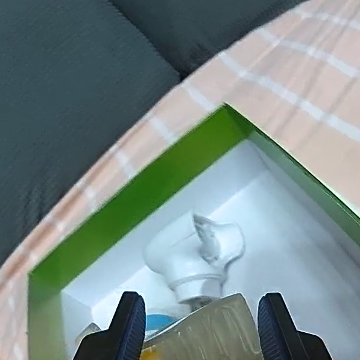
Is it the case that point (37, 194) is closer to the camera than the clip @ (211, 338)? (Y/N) N
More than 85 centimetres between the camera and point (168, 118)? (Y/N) N
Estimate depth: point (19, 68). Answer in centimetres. Approx. 38.3 centimetres
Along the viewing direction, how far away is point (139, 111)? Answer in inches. Approx. 17.1 inches
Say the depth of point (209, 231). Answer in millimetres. Approx. 239 millimetres
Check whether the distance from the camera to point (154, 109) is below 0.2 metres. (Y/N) N
